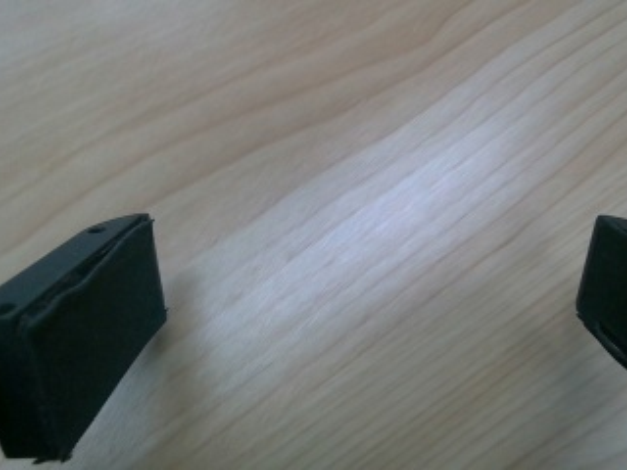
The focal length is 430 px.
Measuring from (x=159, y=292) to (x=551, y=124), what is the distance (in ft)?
0.396

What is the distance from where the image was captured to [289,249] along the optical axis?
112mm

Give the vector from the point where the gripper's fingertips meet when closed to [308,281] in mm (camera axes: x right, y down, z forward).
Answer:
(-19, 10, -1)

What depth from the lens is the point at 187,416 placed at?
0.324ft

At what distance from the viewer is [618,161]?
0.396 ft

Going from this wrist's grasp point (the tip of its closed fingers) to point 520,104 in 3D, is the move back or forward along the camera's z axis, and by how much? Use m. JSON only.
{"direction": "forward", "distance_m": 0.019}

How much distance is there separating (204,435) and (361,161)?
3.15 inches

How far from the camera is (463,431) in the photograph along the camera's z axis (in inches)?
3.64

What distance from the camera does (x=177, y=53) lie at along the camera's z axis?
136 mm

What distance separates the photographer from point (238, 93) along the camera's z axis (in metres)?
0.130

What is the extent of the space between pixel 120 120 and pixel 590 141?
0.460 ft

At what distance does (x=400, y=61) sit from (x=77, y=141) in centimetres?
10.0

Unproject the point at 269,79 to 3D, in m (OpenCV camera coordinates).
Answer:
(-0.013, -0.048, 0.132)

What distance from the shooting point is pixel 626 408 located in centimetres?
9.4

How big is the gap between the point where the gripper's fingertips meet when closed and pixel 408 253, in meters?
0.008

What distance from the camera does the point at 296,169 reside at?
0.392ft

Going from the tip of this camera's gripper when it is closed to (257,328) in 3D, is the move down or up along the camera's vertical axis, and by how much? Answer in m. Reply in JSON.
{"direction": "down", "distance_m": 0.021}

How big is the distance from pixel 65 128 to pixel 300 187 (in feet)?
0.230

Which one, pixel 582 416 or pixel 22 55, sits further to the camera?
pixel 22 55

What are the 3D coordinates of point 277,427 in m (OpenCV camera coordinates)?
(-0.008, 0.044, 0.098)

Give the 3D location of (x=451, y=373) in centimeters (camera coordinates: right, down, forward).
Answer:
(3.3, 3.3, 9.9)

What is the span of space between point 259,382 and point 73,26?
12.6 cm

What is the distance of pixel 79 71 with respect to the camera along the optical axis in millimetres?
133

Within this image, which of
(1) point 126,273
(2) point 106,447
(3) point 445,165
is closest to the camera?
(1) point 126,273

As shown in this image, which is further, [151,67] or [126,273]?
[151,67]

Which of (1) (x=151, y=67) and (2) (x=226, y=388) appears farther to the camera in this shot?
(1) (x=151, y=67)

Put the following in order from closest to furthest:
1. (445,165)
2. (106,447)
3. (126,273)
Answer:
1. (126,273)
2. (106,447)
3. (445,165)
